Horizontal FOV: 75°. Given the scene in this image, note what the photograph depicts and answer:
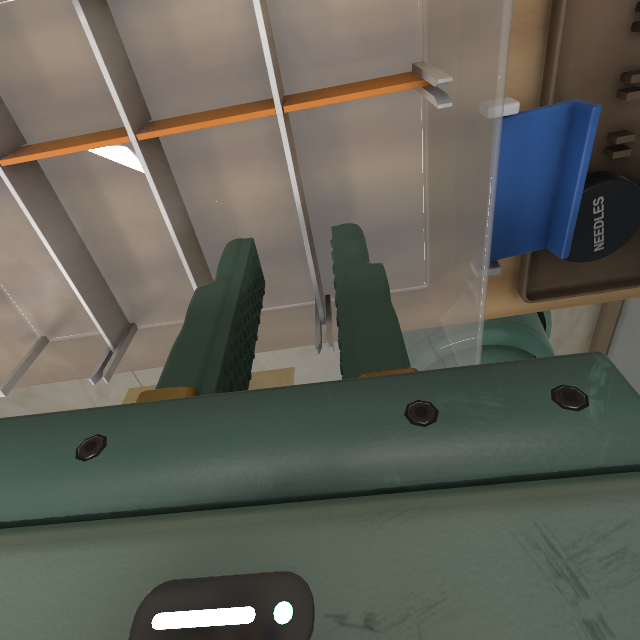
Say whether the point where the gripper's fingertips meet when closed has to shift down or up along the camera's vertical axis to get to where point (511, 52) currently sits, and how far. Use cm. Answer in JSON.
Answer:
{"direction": "up", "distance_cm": 11.6}

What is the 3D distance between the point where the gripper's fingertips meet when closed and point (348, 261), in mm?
34

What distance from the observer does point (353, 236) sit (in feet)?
0.44

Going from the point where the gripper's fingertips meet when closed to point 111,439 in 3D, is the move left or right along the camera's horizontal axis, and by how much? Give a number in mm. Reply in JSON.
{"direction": "left", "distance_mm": 24}

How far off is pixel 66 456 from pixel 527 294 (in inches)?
11.99

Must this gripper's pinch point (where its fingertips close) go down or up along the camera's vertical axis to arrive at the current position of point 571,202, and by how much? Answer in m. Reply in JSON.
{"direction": "up", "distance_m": 0.023}

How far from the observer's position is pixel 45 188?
9.68 inches

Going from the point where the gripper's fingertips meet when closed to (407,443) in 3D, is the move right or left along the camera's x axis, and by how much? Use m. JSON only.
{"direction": "right", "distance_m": 0.020}

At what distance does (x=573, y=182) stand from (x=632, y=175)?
135mm

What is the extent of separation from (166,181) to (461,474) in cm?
23.5

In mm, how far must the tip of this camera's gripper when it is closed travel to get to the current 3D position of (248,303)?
34

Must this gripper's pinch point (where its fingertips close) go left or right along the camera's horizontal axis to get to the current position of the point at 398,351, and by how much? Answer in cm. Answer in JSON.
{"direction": "right", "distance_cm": 2.5}

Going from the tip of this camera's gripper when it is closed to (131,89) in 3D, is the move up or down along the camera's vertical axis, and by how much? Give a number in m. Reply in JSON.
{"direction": "up", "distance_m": 0.093}

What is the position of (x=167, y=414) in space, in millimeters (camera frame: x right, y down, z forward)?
(-25, 15, 67)

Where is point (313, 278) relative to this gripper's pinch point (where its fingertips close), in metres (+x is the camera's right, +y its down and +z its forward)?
(0.004, -0.002, 0.107)

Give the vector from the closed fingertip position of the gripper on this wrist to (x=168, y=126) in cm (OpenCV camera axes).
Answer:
(-6.8, -7.4, 5.8)

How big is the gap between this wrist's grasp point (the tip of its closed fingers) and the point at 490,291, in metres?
0.20

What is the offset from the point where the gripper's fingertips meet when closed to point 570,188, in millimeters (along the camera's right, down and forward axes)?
(105, -28, 10)

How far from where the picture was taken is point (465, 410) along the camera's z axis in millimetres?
59

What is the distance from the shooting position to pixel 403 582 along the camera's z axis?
43 millimetres
